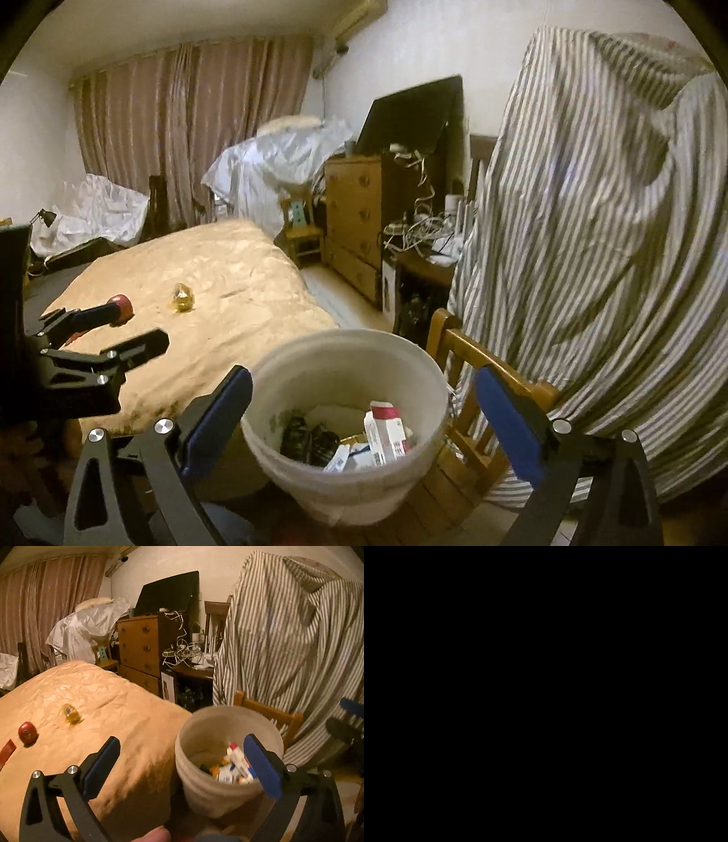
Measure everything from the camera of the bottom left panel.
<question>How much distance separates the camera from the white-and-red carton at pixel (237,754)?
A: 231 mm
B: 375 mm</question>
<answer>B: 375 mm</answer>
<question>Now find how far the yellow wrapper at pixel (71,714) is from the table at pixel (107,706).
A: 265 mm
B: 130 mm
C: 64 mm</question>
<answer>B: 130 mm</answer>
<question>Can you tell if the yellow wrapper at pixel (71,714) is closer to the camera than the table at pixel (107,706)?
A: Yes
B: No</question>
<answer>A: Yes</answer>
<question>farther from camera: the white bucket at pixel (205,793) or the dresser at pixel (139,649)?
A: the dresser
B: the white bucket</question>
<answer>A: the dresser</answer>
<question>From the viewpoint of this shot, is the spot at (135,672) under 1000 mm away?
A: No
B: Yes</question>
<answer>A: No</answer>
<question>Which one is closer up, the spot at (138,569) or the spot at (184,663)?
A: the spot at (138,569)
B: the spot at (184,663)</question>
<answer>B: the spot at (184,663)</answer>
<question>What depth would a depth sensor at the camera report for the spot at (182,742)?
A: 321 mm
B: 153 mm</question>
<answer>A: 321 mm</answer>
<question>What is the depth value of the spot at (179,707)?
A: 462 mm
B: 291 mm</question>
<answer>A: 462 mm</answer>
